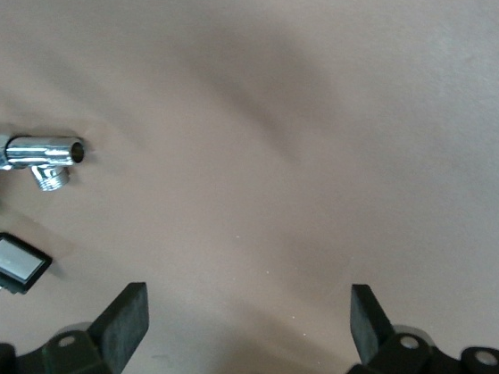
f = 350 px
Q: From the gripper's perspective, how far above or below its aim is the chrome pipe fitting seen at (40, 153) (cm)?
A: up 6.9 cm
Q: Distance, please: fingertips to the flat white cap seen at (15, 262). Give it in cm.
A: 24.8 cm
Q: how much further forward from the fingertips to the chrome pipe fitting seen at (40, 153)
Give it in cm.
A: 6.6 cm
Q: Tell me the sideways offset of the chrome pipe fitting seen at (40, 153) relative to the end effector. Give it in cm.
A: left 14.0 cm
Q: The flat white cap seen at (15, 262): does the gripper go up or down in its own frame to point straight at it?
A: down
